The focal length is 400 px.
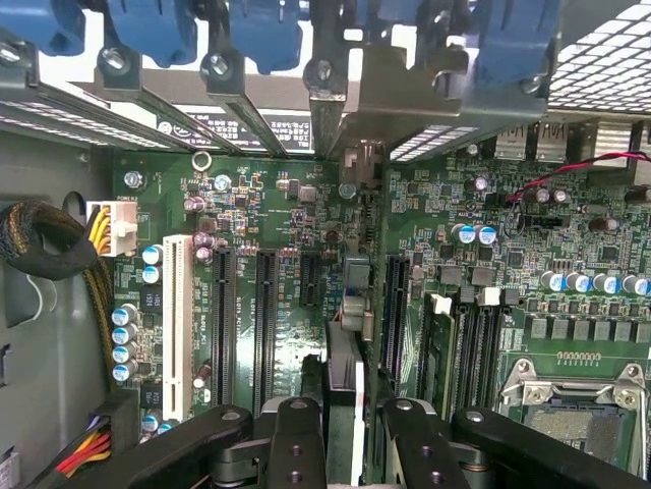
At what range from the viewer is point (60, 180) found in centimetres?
16.1

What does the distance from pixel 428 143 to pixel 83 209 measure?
15.1cm

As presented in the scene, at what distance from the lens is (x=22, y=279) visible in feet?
0.469

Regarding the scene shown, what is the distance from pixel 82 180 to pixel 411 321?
0.164 meters

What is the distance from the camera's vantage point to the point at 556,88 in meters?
0.127

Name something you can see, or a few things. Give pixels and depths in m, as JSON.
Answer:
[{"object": "green motherboard", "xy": [295, 219], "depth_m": 0.190}, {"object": "slot brackets", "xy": [235, 98], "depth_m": 0.083}, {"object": "white label strip", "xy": [290, 131], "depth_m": 0.187}]

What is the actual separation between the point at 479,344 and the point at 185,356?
14.2 cm

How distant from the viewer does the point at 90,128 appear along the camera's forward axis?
130 millimetres

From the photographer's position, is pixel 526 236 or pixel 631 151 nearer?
pixel 631 151

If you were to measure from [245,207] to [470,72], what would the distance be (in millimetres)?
131

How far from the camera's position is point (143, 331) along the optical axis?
19.4 centimetres

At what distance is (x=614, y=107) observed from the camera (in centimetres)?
14.5

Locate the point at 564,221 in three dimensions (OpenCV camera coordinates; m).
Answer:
(0.110, -0.013, 0.182)

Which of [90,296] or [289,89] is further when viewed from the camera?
[90,296]

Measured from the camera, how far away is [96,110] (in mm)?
103

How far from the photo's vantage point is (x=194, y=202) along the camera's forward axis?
18.5cm

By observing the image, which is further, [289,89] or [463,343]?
[463,343]

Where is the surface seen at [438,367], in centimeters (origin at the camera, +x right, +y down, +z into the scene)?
(5.2, 5.3, 18.1)
